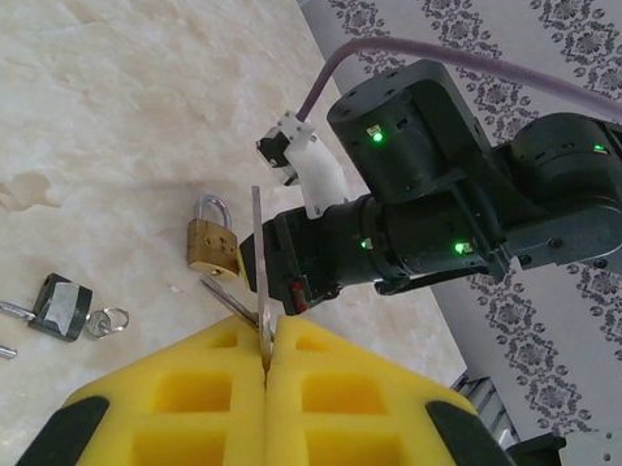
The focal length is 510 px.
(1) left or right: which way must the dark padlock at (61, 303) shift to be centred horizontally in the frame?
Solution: right
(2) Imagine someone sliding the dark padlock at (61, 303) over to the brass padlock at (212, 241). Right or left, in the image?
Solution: right
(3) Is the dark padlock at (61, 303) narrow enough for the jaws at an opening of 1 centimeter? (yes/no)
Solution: no
